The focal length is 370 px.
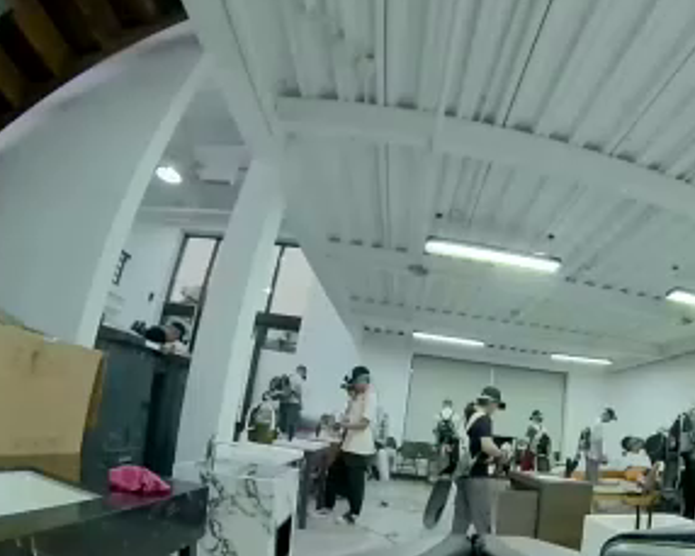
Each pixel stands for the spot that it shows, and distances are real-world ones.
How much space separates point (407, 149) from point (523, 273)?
219.2 cm

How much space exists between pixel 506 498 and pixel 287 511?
178.1 cm

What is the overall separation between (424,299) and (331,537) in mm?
3120

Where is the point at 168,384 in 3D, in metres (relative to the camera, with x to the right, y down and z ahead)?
(-1.169, 0.633, 2.350)

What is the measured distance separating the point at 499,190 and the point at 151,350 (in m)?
2.63

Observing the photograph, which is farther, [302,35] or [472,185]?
[472,185]

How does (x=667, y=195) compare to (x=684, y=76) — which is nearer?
(x=684, y=76)

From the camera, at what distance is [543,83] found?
187.8 centimetres

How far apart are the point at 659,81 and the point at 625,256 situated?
2099 mm

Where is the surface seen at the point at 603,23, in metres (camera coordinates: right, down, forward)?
(1.133, -1.363, 1.424)

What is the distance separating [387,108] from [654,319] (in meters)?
4.06

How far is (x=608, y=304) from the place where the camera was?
12.099 feet

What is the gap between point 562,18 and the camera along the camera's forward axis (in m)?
1.51

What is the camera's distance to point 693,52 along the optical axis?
1.27 metres

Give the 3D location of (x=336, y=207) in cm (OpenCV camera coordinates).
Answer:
(-11.2, -66.8, 365.9)

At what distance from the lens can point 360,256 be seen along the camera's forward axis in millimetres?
4233

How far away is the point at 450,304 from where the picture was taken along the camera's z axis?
4801 millimetres

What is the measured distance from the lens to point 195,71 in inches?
74.38

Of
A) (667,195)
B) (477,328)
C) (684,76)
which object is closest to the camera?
(684,76)

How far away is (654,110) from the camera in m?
1.68

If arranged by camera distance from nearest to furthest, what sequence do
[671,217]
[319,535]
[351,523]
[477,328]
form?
[671,217], [319,535], [351,523], [477,328]

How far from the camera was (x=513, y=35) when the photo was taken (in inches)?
66.58

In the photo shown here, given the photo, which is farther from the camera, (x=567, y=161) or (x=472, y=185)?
(x=472, y=185)
